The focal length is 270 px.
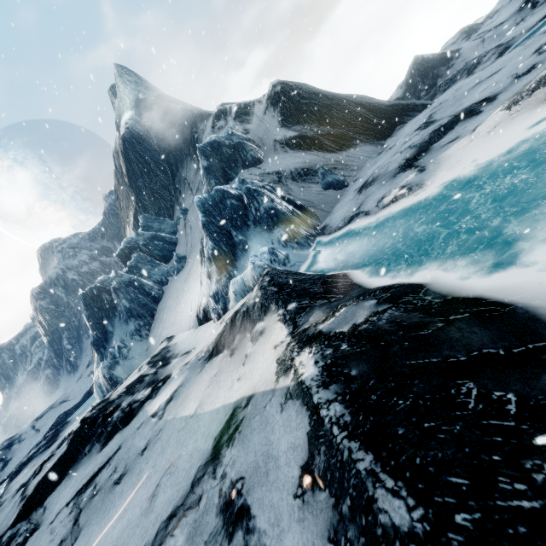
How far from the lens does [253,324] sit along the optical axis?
297 inches

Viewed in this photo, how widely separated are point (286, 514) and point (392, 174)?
1231 cm

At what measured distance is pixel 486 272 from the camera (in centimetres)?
454

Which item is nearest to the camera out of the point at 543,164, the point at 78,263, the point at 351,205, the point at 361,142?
the point at 543,164

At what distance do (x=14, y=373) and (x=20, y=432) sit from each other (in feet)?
192

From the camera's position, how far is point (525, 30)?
59.4 ft

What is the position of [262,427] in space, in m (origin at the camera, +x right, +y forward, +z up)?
(-0.15, 3.91, -2.22)

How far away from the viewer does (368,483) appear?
2135mm

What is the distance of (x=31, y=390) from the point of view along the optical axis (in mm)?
59219

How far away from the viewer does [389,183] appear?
1135 centimetres

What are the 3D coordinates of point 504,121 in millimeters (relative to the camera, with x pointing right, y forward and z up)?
(7132, 8406, 4663)

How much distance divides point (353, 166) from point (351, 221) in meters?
8.13

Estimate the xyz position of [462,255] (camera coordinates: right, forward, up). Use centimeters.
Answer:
(373, 537, 34)

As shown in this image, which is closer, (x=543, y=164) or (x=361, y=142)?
(x=543, y=164)

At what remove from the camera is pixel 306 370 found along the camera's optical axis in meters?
3.92

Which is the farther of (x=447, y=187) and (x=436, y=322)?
(x=447, y=187)

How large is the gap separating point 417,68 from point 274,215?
29.2 m

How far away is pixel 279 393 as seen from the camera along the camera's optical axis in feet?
13.7

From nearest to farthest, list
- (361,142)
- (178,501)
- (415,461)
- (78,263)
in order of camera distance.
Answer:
1. (415,461)
2. (178,501)
3. (361,142)
4. (78,263)

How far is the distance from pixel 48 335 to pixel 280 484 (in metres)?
74.5

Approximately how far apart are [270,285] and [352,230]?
494 cm

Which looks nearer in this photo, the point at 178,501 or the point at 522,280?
the point at 522,280

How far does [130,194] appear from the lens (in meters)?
36.4
